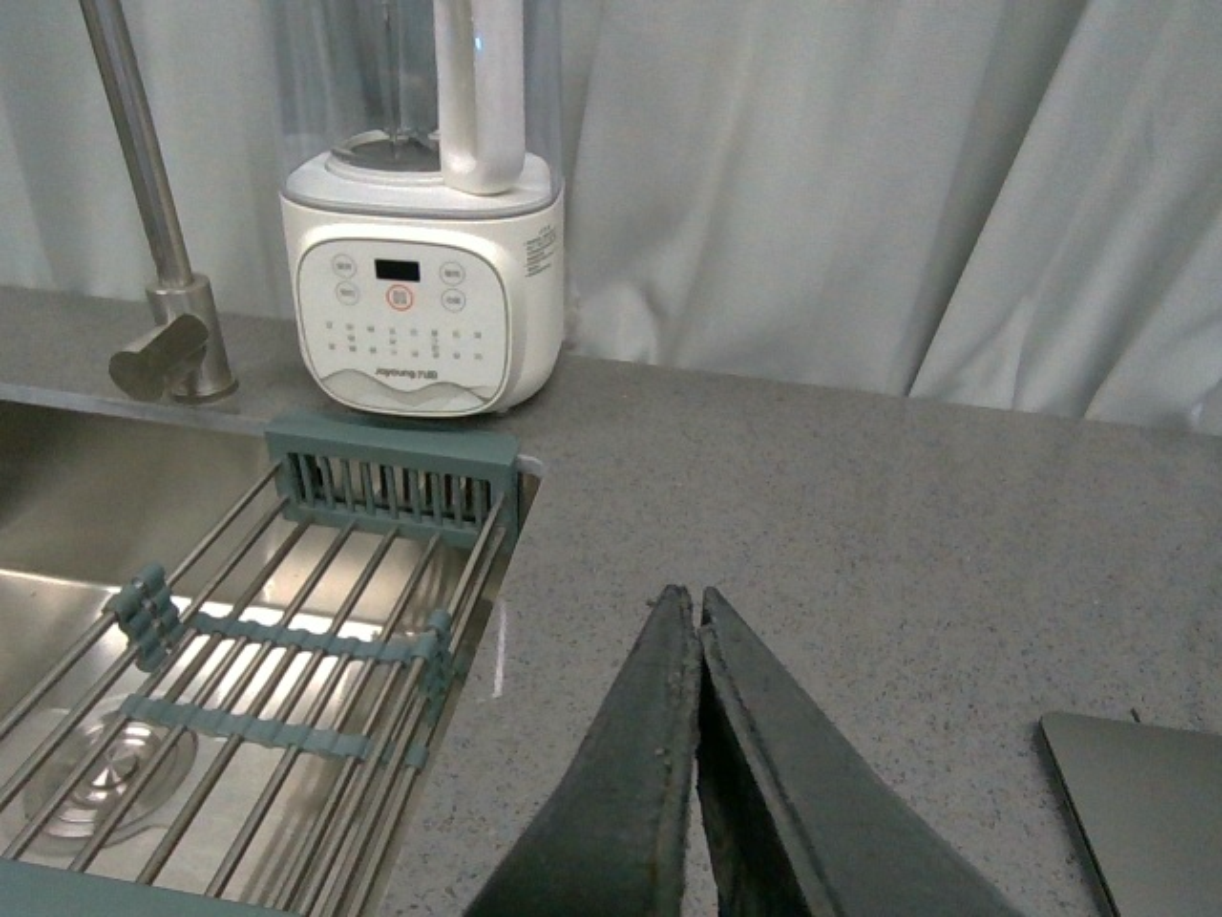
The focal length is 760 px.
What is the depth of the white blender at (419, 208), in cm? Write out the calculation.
True span ≈ 18.8 cm
Edges: (283, 208), (562, 208)
Apparent span = 562 - 283 = 279 px
Depth = focal length * true span / apparent span = 760 * 18.8 / 279 = 51.2 cm
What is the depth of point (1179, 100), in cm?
55.1
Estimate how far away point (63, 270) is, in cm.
75.3
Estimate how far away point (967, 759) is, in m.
0.371
